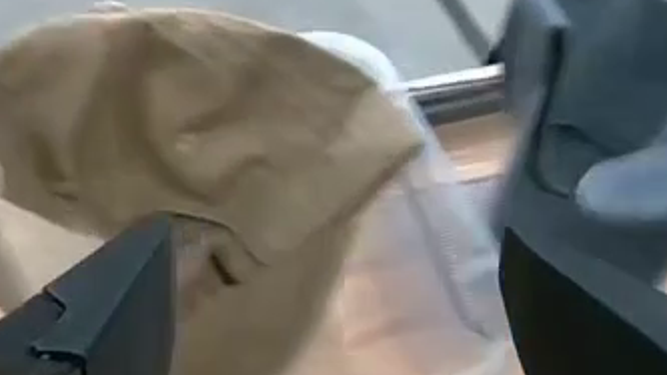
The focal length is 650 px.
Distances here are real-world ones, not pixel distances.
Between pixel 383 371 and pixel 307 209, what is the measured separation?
0.158m

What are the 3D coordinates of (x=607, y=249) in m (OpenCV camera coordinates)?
(0.174, 0.039, 0.417)

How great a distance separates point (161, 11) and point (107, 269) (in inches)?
6.85

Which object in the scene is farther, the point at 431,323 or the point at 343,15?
the point at 343,15

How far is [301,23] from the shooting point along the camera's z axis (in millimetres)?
1675

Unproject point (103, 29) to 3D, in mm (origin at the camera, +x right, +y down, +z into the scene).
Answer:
(-81, -55, 221)

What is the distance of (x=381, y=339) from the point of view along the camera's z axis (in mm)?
413

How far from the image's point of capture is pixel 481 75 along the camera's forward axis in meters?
0.524

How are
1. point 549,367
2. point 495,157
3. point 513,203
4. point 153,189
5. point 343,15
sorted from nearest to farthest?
point 549,367
point 153,189
point 513,203
point 495,157
point 343,15

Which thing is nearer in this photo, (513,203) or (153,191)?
(153,191)

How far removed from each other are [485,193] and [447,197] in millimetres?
192

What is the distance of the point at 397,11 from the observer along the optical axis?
1.779 metres

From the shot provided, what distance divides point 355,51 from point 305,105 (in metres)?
0.056

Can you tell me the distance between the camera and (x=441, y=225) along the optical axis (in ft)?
0.987

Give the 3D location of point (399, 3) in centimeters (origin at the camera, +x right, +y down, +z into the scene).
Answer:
(18.4, -51.8, 179.5)

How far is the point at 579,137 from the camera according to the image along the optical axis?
0.440m

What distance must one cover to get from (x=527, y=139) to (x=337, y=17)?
4.671 ft

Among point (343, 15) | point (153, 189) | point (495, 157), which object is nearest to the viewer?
point (153, 189)

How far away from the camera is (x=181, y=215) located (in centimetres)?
30.0

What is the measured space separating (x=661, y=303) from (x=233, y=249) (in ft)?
0.770

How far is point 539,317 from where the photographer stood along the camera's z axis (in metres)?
0.095

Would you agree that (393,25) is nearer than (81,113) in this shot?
No

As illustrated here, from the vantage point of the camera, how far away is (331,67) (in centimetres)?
28.5
